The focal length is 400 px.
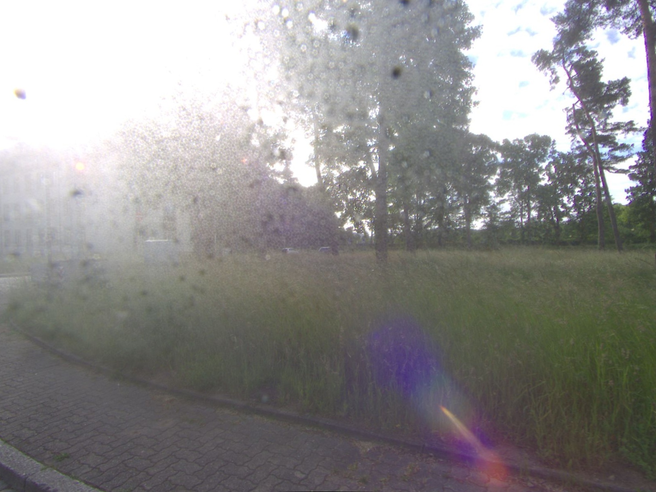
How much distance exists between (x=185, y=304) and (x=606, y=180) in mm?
42453

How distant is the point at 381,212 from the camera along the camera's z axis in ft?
62.1

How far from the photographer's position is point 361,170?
59.5ft

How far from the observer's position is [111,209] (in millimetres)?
45588

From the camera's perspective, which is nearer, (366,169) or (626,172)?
(366,169)

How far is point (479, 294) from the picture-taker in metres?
3.60

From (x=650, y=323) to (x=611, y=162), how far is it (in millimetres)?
52798

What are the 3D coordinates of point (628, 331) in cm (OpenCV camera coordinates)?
(243, 66, 326)

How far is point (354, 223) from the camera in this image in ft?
72.8

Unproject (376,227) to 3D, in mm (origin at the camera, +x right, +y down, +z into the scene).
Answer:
(2277, -839, 18990)

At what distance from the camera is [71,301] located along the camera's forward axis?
650cm

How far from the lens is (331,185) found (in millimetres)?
19057

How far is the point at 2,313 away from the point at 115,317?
587 centimetres

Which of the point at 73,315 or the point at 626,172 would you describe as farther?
the point at 626,172

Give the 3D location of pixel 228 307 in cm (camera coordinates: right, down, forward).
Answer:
(-121, 72, 486)

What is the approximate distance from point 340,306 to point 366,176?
50.6 ft

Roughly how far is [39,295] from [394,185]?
55.2 ft

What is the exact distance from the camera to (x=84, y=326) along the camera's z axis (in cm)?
572

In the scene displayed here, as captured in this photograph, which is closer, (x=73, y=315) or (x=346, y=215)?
(x=73, y=315)

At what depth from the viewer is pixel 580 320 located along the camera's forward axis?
3.37m

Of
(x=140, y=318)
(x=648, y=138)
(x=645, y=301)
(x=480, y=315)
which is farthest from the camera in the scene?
(x=648, y=138)

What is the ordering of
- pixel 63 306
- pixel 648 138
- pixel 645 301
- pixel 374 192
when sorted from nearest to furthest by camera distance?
pixel 645 301 < pixel 648 138 < pixel 63 306 < pixel 374 192

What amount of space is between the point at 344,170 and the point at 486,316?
17039 mm
